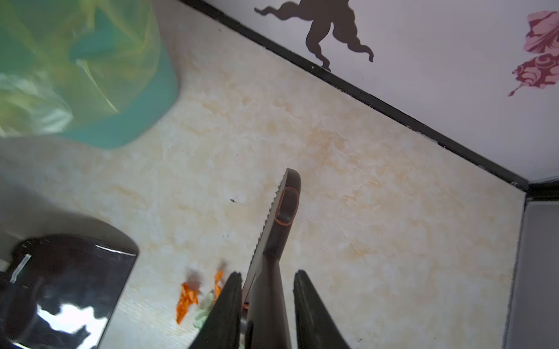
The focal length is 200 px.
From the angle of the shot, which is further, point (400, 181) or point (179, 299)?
point (400, 181)

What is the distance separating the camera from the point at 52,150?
0.318 meters

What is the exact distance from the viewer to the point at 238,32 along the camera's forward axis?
42.0 centimetres

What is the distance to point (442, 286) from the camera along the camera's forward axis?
1.363 feet

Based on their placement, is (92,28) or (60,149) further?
(60,149)

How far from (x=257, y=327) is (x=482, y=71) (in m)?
0.496

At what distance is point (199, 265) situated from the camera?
33.9 cm

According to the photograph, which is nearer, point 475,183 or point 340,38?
point 340,38

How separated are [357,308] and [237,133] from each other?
1.198ft

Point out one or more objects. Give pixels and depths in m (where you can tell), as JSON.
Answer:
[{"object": "dark brush", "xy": [280, 219]}, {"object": "scraps", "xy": [186, 300], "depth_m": 0.321}]

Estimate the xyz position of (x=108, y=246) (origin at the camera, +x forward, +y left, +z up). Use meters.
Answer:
(0.316, 0.275, -0.108)

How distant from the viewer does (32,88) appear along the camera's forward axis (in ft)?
0.477

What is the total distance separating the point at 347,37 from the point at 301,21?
0.309ft

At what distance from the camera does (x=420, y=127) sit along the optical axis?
1.555 ft

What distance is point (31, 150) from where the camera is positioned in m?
0.312

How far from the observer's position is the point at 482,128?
445 mm

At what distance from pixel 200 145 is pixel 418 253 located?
456mm

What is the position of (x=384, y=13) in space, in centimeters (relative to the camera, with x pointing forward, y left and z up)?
(33.4, -17.1, 24.6)
